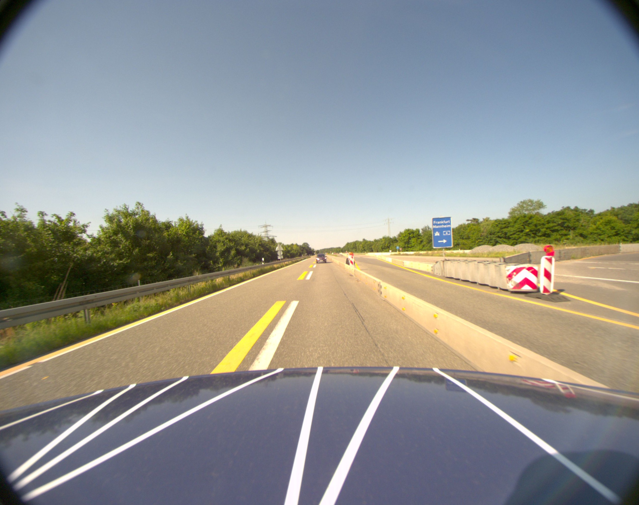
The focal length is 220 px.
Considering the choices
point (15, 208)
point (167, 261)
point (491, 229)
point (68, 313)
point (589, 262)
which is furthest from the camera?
point (491, 229)

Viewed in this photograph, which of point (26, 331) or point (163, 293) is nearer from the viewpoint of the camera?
point (26, 331)

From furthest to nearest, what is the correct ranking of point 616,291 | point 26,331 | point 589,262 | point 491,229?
1. point 491,229
2. point 589,262
3. point 616,291
4. point 26,331

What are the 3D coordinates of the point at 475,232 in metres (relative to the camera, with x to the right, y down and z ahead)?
(41.91, -6.13, 60.91)

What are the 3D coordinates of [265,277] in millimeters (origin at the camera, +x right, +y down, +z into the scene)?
(-4147, 1643, 16836)

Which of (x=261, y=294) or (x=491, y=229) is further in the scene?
(x=491, y=229)

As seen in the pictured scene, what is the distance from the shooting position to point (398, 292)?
882 centimetres

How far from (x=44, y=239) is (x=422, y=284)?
15.0 meters

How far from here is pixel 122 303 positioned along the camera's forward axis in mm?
5989

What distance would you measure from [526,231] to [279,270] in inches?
2180

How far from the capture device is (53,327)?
5.34 meters

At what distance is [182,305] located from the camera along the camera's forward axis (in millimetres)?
7990

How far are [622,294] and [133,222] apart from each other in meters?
19.7

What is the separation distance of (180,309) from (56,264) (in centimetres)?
573

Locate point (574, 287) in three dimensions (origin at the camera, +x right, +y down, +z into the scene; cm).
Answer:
(879, 113, 776)

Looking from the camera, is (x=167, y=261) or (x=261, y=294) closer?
(x=261, y=294)

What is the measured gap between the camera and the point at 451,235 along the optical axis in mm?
14828

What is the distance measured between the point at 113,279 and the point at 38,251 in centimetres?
272

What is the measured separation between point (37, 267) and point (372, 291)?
1169 centimetres

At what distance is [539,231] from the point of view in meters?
48.1

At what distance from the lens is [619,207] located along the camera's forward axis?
2020 inches

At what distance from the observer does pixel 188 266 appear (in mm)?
15067

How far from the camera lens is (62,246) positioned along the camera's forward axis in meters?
8.92
